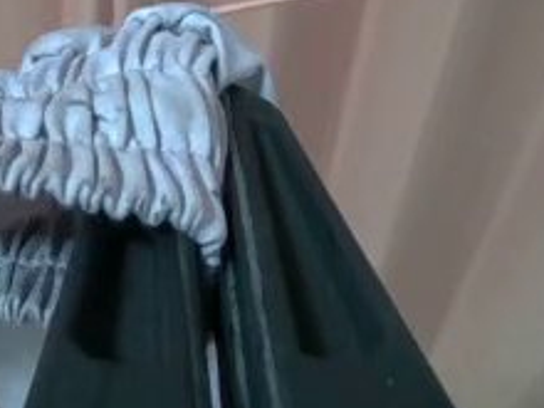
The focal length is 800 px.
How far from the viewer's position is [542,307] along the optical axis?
36.65 inches

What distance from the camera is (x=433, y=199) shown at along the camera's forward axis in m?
0.885

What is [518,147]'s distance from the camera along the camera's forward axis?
82.1 centimetres

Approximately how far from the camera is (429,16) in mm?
773

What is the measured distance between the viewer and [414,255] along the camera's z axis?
939mm

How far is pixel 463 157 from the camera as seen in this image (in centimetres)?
84.4

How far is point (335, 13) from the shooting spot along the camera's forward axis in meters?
0.792

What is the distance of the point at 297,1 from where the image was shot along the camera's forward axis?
31.01 inches
